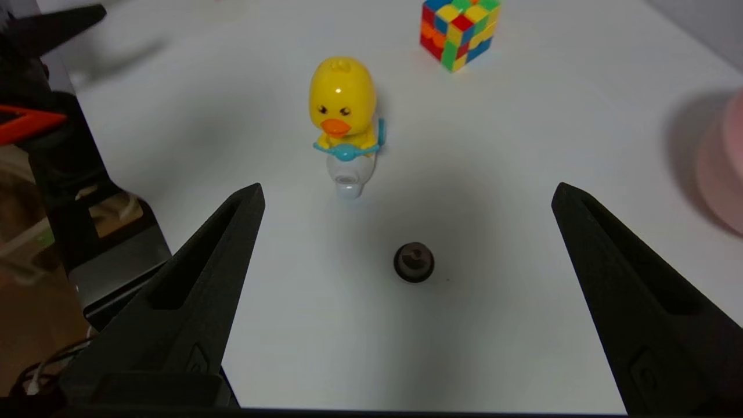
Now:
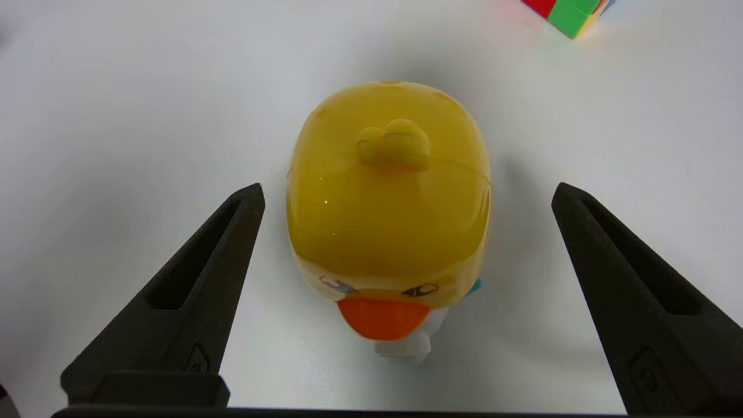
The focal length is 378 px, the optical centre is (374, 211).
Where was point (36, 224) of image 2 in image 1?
[172, 132]
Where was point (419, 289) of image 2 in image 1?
[344, 110]
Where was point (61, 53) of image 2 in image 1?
[194, 54]
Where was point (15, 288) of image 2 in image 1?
[158, 160]
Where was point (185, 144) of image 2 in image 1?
[253, 102]
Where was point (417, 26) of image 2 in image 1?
[379, 59]
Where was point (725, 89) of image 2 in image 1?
[523, 102]
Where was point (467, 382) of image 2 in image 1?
[378, 216]
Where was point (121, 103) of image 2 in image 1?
[222, 80]
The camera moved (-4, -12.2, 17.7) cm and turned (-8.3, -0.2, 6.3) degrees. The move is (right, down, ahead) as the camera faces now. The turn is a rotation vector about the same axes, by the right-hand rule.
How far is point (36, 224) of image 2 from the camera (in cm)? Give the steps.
In image 1: (172, 132)
Lens distortion: small
Corrected for the turn = (172, 132) rotated by (8.3, 0.2, -6.3) degrees = (155, 97)
Parallax in y = 97 − 224 = -127 px
Pixels from centre = 97 − 211 = -114 px
Depth = (focal length × move down − pixels from centre × move ahead) ÷ parallax = (378 × (-12.2) − (-114) × 17.7) ÷ (-127) = (-4611.6 − (-2017.8)) ÷ (-127) = -2593.8 ÷ (-127) = 20.4 cm
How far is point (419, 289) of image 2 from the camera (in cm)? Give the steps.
In image 1: (344, 110)
Lens distortion: small
Corrected for the turn = (344, 110) rotated by (8.3, 0.2, -6.3) degrees = (329, 53)
Parallax in y = 53 − 289 = -236 px
Pixels from centre = 53 − 211 = -158 px
Depth = (focal length × move down − pixels from centre × move ahead) ÷ parallax = (378 × (-12.2) − (-158) × 17.7) ÷ (-236) = (-4611.6 − (-2796.6)) ÷ (-236) = -1815 ÷ (-236) = 7.7 cm
